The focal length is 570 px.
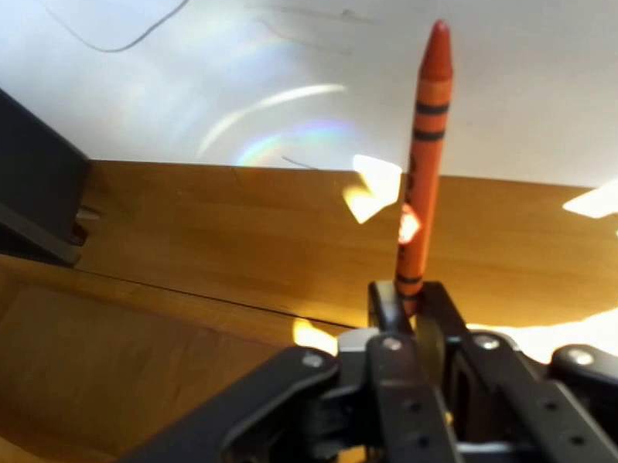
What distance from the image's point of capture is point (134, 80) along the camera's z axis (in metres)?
0.195

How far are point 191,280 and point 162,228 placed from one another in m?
0.099

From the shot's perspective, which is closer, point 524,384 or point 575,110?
point 524,384

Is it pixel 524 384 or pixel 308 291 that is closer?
pixel 524 384

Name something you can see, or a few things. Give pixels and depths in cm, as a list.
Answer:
- orange-red crayon [424, 165]: 13.5 cm

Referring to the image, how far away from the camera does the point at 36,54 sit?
203 mm

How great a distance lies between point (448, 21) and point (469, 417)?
0.088 metres

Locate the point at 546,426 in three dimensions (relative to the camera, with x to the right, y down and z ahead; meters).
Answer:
(0.038, 0.032, 0.091)

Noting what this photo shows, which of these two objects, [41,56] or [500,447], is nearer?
[500,447]

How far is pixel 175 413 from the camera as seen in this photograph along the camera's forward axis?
1.573 ft

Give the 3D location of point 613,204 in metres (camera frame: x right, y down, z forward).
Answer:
(0.089, -0.008, 0.166)

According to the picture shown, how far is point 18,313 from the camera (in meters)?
0.631

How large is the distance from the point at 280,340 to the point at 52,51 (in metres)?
0.308

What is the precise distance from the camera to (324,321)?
40.0cm

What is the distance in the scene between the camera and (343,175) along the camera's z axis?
204mm

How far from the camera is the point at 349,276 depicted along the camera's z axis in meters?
0.297

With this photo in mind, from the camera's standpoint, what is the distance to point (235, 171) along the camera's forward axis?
0.757ft

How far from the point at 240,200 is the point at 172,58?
0.090m
